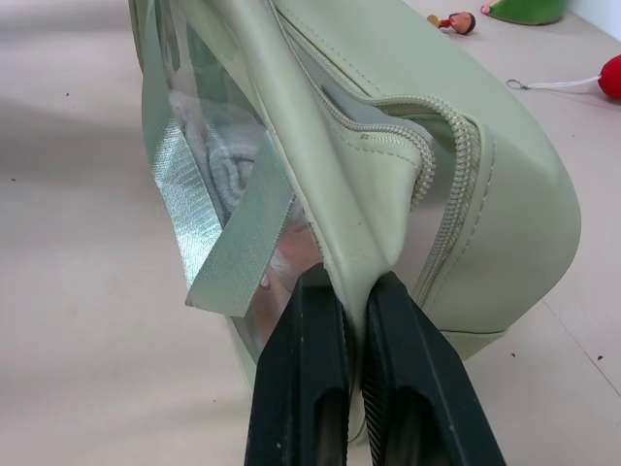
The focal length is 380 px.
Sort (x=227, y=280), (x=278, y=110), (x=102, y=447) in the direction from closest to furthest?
(x=278, y=110), (x=227, y=280), (x=102, y=447)

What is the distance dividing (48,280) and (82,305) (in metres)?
0.03

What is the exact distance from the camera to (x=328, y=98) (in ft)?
0.33

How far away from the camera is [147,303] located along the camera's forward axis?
21.8 cm

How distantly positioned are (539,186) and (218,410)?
0.17 meters

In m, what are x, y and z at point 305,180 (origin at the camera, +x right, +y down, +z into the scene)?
(0.000, -0.011, 0.081)

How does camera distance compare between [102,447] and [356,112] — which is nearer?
[356,112]

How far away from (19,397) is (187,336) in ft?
0.27

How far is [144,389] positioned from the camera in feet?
0.62

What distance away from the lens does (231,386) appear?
0.20 m

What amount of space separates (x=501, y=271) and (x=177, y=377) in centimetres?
16.3

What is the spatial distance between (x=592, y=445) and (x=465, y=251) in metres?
0.17

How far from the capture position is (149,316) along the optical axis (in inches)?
8.41

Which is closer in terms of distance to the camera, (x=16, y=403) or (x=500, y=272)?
(x=500, y=272)

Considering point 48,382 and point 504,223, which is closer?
point 504,223

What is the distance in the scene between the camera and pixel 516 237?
0.323ft

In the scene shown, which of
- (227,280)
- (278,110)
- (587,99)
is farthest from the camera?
(587,99)

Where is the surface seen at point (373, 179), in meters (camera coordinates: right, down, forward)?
(0.015, -0.013, 0.089)

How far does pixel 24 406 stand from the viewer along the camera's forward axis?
180 millimetres

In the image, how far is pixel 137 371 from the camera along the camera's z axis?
19.5 centimetres

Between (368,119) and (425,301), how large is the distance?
0.05 metres

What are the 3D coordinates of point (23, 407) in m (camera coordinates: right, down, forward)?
(-0.134, 0.082, 0.179)

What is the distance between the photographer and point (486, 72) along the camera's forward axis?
0.11 meters
